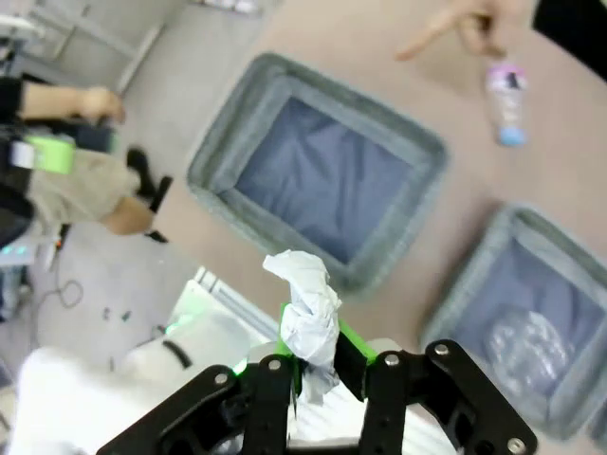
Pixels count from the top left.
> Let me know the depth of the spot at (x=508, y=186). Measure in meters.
0.408 meters
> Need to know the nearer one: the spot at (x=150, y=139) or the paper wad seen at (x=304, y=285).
the paper wad seen at (x=304, y=285)
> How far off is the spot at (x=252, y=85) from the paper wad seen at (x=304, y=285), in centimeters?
40.3 centimeters
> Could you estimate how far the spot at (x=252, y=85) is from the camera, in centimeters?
45.4 centimeters
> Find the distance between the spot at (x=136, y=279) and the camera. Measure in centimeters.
166.8 centimeters
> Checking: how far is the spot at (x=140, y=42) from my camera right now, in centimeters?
167.0 centimeters
